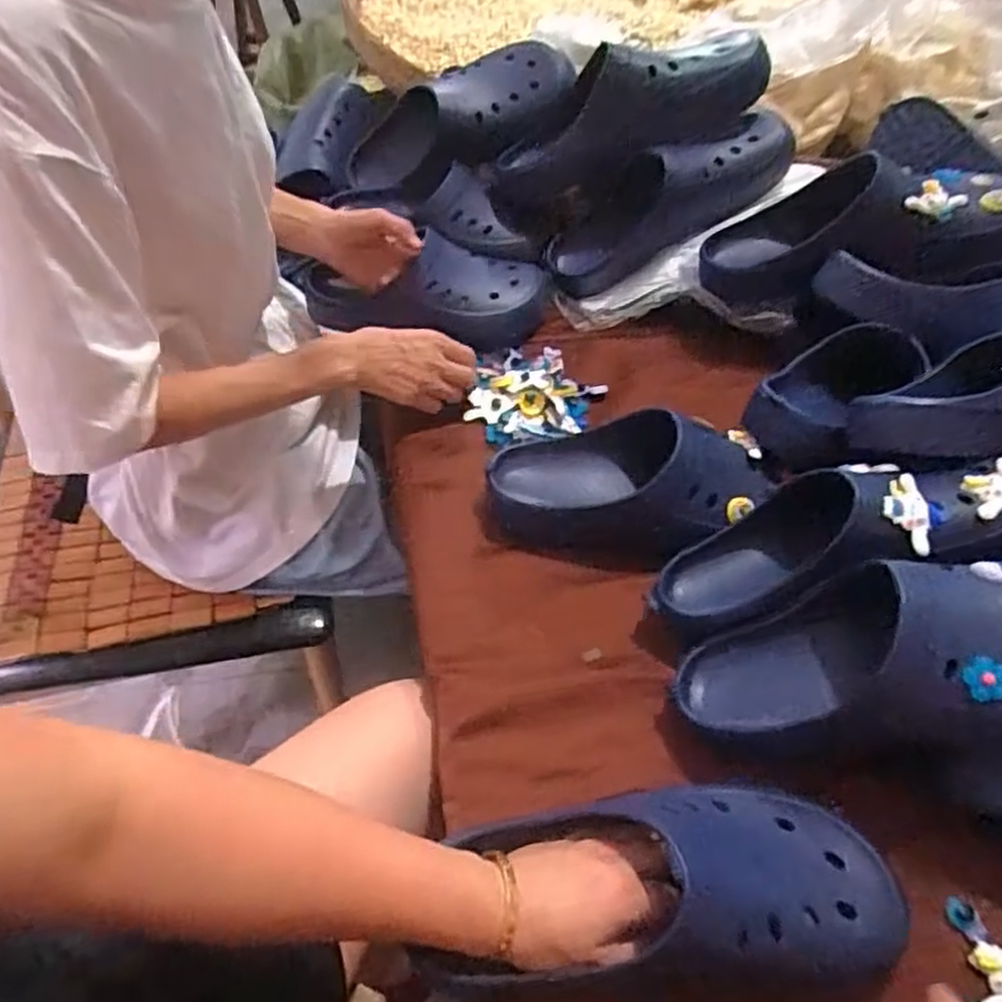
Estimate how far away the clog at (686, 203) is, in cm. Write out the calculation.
Opposite edges: (547, 268), (789, 126)
Actual size ≈ 32.8 cm
Apparent size = sqrt((789 - 547)^2 + (268 - 126)^2) = 281 px
Focal length ≈ 750 px
Depth = focal length * actual size / apparent size = 750 * 32.8 / 281 = 87.5 cm
